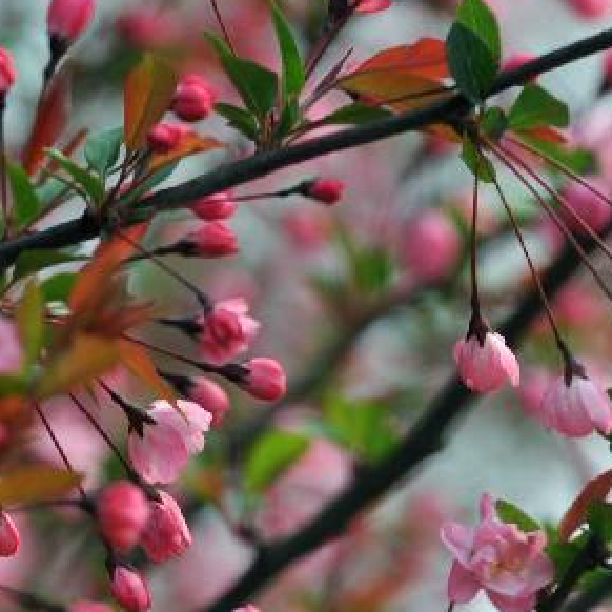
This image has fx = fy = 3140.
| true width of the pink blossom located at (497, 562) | 2.7 cm. |
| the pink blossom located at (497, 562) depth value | 71.2 cm. |
